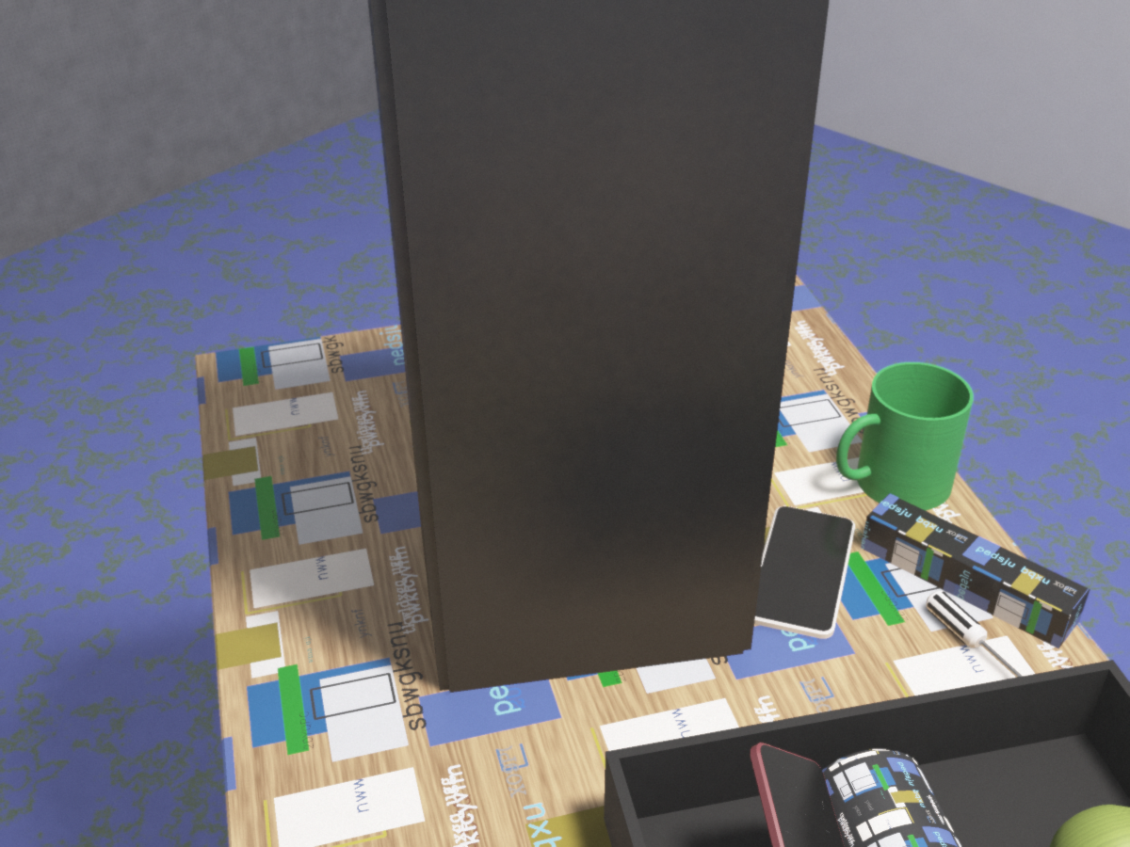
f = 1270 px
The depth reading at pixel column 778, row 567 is 110 cm.
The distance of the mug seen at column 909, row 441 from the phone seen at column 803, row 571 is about 15 cm.
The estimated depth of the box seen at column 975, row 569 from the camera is 105 cm.
